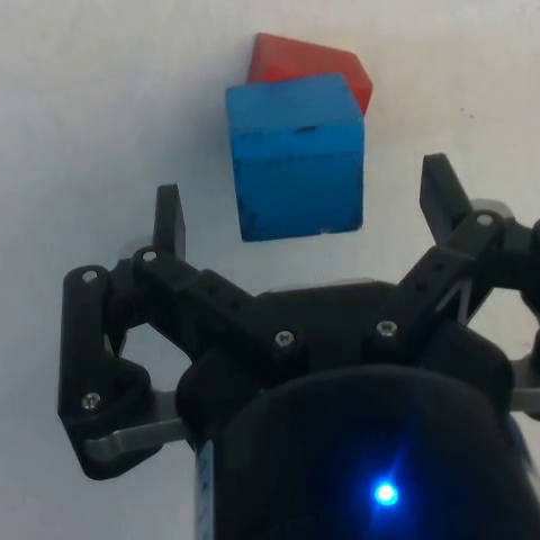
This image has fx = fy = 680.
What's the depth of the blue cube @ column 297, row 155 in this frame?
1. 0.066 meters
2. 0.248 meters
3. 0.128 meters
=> 2.
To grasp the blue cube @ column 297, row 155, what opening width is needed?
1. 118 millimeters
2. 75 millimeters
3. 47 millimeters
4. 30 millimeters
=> 3.
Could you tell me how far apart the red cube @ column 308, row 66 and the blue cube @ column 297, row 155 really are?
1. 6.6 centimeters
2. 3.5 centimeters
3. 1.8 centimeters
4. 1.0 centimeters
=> 1.
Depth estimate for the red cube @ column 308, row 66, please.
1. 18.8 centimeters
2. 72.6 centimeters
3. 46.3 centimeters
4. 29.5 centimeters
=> 4.
